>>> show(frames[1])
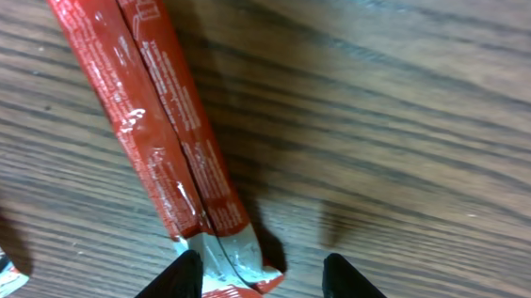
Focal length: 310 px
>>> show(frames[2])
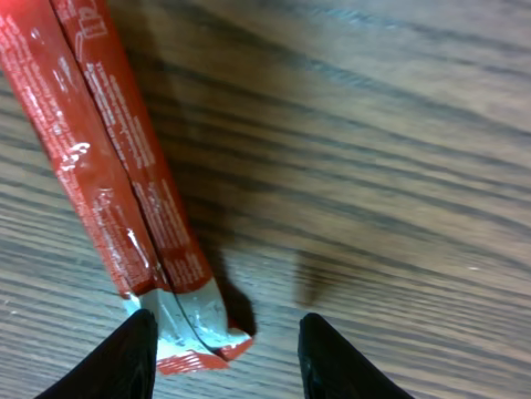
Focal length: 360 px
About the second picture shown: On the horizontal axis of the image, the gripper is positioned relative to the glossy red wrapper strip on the right.
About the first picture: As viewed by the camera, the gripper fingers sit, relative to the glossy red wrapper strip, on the right.
